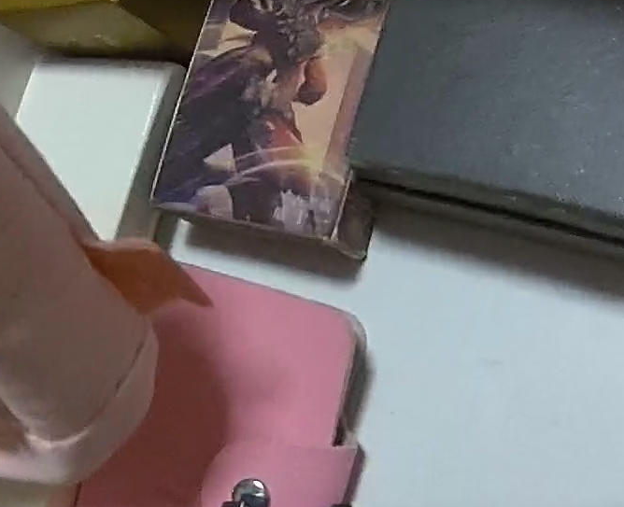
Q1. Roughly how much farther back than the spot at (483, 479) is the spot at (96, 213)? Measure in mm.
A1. 30 millimetres more distance.

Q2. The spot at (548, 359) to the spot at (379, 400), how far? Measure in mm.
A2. I'd say 44 millimetres.

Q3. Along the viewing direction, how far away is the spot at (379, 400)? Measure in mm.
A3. It's 173 millimetres away.

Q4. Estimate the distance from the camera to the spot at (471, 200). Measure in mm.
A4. Depth: 148 millimetres.

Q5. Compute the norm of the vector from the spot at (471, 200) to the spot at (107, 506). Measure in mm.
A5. About 121 millimetres, straight-line.

